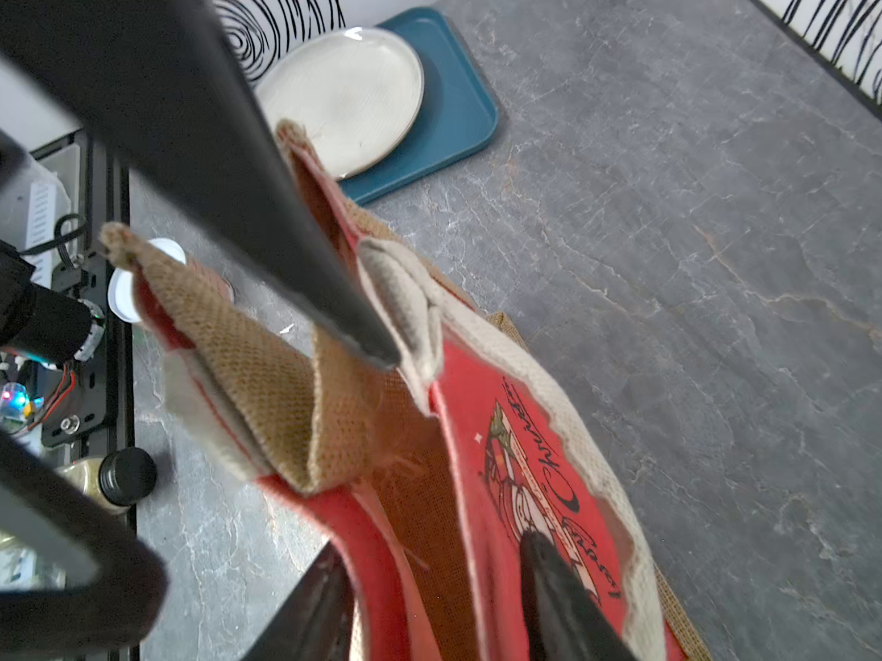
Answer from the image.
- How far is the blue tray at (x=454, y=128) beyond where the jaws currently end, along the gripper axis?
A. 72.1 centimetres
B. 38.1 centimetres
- B
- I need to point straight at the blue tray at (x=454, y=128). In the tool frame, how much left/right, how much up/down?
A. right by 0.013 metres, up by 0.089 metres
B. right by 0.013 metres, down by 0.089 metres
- A
